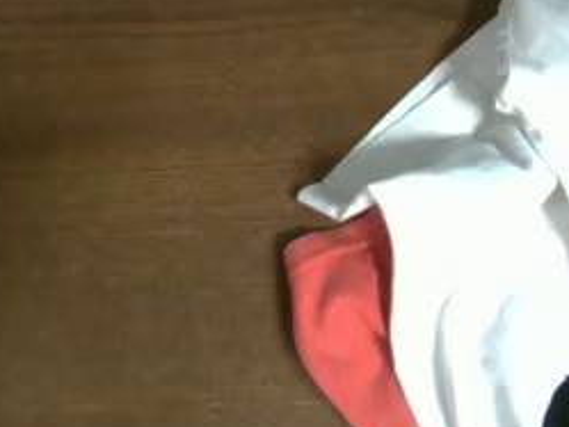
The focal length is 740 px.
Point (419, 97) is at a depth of 364 mm.
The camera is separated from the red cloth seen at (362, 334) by 324 mm.
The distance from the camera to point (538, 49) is 337 mm.
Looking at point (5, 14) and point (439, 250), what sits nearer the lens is point (439, 250).
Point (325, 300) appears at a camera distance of 323 mm.
